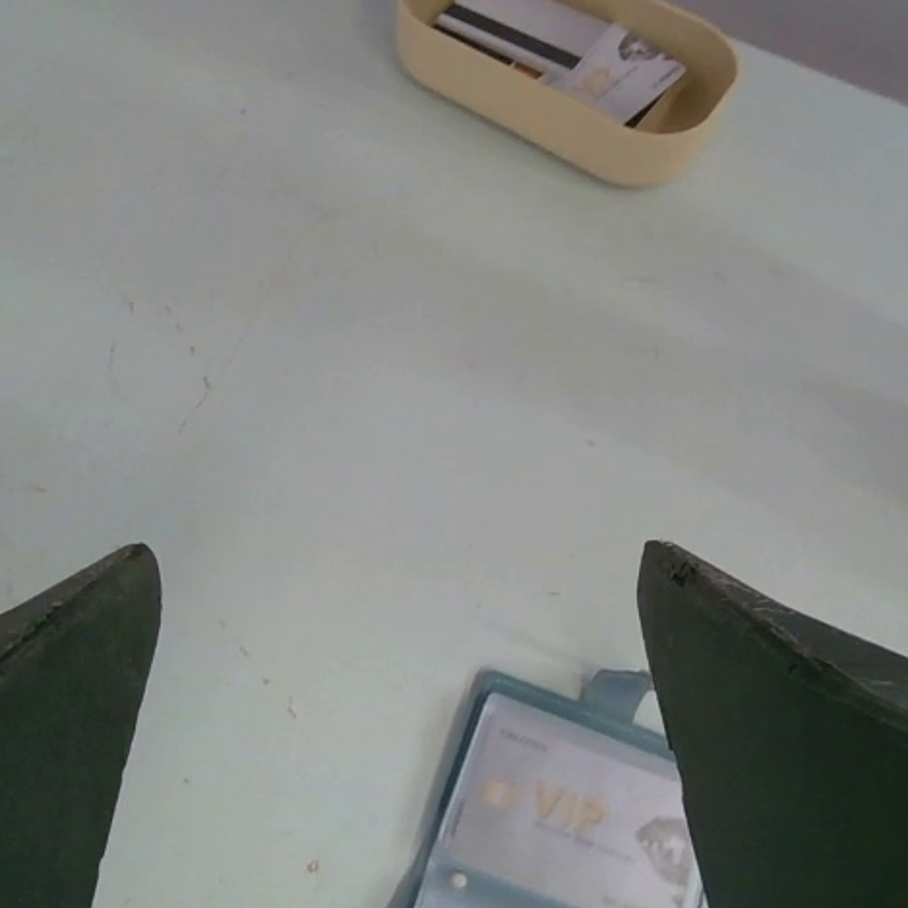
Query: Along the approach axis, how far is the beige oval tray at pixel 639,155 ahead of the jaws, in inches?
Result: Still 12.2 inches.
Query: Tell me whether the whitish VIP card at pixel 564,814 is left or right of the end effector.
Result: Right.
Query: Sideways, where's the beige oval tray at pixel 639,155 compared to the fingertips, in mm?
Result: 122 millimetres right to line up with the beige oval tray at pixel 639,155.
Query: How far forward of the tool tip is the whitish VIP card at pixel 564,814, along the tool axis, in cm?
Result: Around 1.5 centimetres forward.
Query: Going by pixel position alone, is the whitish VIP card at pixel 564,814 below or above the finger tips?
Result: In the photo, the whitish VIP card at pixel 564,814 is below the finger tips.
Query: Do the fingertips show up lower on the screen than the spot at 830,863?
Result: No.
